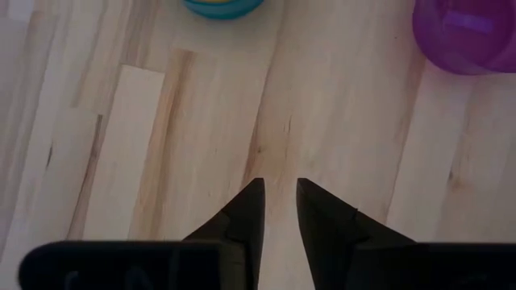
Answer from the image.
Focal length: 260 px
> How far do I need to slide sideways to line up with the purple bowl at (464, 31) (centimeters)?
17.5 centimetres to the right or so.
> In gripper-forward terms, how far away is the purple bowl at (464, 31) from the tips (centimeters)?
Approximately 16.0 centimetres.
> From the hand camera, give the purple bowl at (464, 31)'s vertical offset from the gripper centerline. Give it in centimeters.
It's 7.4 centimetres up.
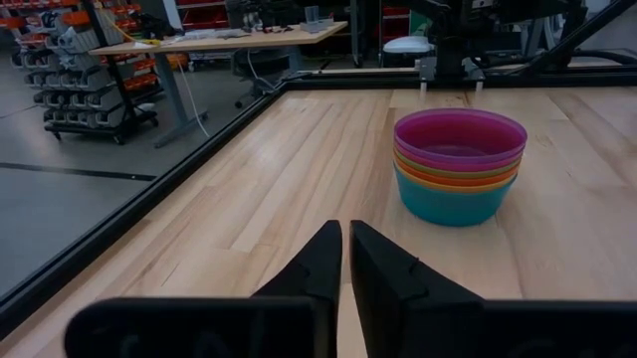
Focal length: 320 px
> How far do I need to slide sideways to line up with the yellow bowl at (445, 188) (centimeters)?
10.0 centimetres to the right or so.
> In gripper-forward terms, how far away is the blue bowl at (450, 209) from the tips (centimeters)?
Approximately 17.8 centimetres.
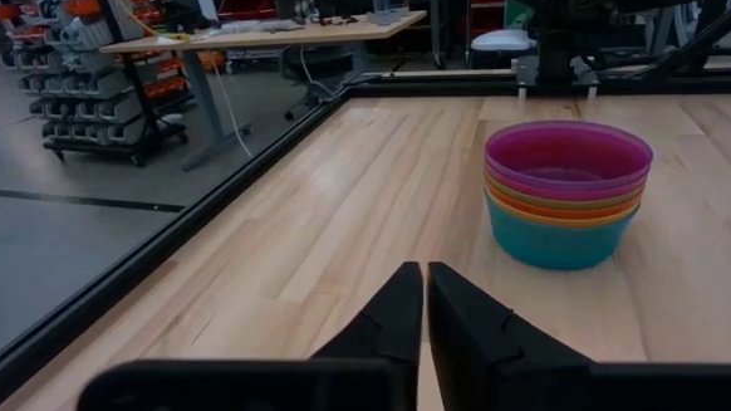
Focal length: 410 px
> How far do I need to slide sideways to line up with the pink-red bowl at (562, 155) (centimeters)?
13.8 centimetres to the right or so.
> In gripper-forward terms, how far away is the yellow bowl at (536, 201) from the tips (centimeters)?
Approximately 17.3 centimetres.
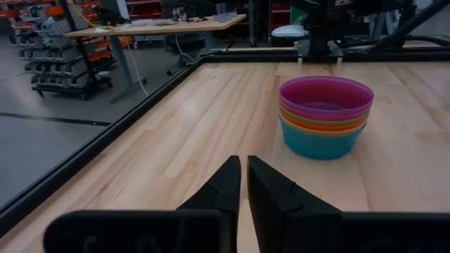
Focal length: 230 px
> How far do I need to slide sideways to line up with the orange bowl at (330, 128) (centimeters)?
11.6 centimetres to the right or so.
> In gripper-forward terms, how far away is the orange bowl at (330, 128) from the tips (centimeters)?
Approximately 16.4 centimetres.
